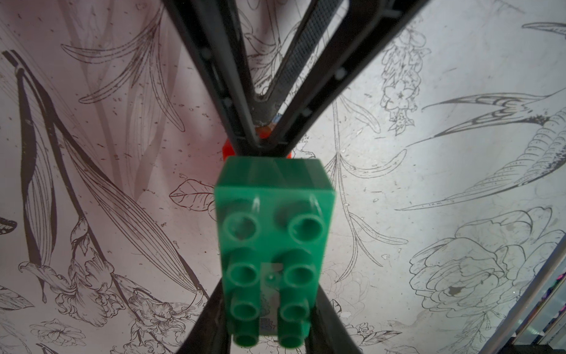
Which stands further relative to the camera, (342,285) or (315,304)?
(342,285)

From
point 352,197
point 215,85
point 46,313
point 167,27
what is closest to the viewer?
point 215,85

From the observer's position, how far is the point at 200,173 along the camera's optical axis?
0.159m

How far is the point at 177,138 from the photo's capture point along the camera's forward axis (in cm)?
14.6

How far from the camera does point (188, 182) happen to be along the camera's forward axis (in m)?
0.162

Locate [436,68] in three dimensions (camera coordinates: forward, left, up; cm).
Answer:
(13.7, -9.8, 6.5)

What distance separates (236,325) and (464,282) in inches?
10.42

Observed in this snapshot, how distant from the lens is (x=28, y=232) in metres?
0.174

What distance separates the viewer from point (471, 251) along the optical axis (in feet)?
0.688

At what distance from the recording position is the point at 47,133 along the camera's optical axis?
0.453ft

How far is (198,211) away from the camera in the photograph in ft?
0.571

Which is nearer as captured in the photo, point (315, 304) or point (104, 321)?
point (315, 304)

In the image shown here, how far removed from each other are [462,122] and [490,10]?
6.1 cm

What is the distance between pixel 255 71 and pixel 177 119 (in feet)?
0.209

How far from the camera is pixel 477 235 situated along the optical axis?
20.1 centimetres

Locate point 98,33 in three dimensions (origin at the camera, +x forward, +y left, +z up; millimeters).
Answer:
(116, 112, 82)

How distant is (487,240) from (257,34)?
0.845 ft

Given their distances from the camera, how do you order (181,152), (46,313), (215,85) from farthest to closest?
1. (46,313)
2. (181,152)
3. (215,85)

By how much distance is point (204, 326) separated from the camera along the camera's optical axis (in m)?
0.065

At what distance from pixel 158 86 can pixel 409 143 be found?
0.181 m

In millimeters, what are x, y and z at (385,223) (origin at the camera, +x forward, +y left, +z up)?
(190, -90, -39)

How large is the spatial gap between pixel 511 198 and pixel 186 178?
0.878 ft

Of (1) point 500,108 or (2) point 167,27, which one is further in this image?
(1) point 500,108
